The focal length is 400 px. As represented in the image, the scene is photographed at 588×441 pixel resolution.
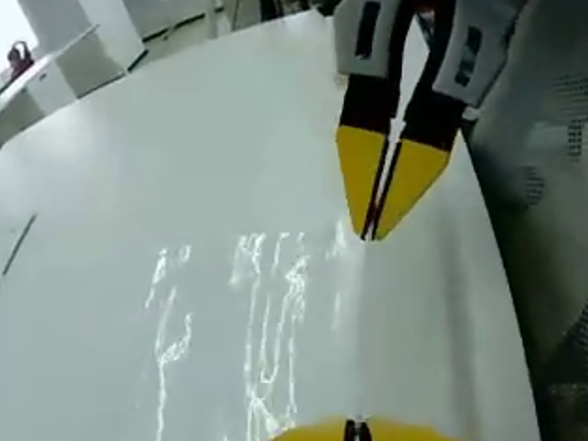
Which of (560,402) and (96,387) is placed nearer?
(560,402)

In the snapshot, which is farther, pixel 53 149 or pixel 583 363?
pixel 53 149

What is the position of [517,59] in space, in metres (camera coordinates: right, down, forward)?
(0.157, -0.120, 0.237)

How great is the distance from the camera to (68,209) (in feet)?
1.578

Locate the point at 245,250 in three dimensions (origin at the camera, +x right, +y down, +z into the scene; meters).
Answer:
(-0.038, 0.023, 0.305)

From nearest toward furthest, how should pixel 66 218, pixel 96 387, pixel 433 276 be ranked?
pixel 433 276, pixel 96 387, pixel 66 218

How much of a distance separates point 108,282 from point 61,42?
4418 mm

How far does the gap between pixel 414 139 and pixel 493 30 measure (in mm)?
63

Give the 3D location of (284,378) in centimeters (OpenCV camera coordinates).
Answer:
(-0.7, 9.3, 22.3)

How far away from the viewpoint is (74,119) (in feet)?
2.596

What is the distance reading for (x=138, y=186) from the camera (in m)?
0.441

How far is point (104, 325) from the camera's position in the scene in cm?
30.7

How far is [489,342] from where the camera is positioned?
0.624 ft

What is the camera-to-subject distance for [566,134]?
0.197 metres

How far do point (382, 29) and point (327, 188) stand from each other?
18.0cm

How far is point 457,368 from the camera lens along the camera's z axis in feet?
0.618

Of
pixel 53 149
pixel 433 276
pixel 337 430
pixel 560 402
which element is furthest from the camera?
pixel 53 149

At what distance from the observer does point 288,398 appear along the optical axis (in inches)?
8.36

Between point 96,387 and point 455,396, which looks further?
point 96,387

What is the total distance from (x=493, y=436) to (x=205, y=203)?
0.301 metres

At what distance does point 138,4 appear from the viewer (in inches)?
167.48

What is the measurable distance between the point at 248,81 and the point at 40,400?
1.526 ft

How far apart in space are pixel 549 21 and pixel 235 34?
66.3 centimetres
